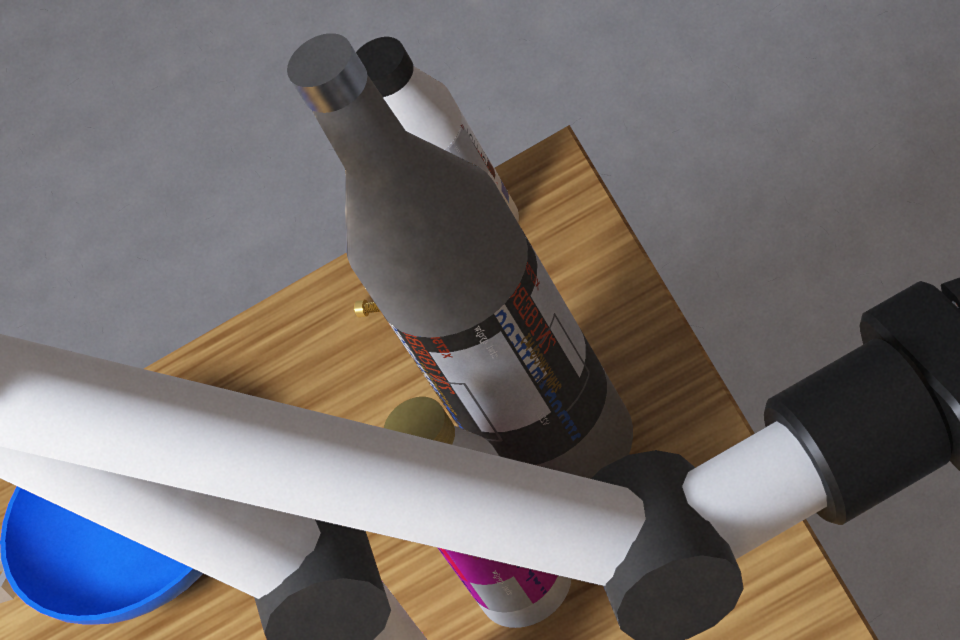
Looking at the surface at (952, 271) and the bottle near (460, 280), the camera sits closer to the bottle near (460, 280).
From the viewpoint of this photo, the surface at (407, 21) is 2.82 m away.
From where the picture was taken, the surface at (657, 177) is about 2.55 m away.
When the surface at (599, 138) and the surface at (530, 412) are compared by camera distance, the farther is the surface at (599, 138).
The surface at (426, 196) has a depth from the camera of 1.19 m.
